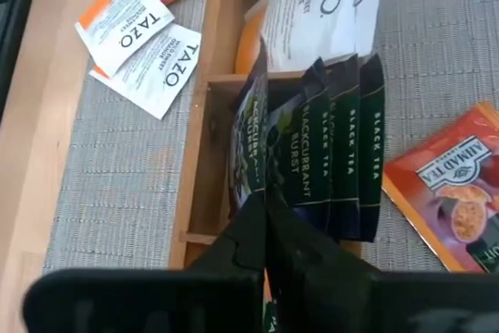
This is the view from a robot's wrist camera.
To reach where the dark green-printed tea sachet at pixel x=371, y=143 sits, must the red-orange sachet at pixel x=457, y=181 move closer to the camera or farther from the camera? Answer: closer
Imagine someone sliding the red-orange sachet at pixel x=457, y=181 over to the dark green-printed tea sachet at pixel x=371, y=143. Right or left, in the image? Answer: left
